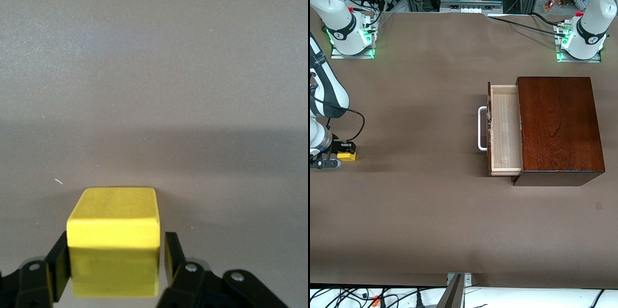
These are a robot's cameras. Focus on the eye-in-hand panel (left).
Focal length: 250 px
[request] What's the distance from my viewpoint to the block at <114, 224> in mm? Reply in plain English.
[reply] Estimated at 130 millimeters.
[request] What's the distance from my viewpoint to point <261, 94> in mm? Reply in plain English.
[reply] Estimated at 164 millimeters.
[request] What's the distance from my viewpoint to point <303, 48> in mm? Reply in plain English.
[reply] Estimated at 159 millimeters.
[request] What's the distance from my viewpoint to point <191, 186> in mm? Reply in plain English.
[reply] Estimated at 178 millimeters.
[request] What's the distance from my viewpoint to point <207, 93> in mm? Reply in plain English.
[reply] Estimated at 163 millimeters.
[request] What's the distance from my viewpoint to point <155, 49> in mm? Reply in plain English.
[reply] Estimated at 156 millimeters.
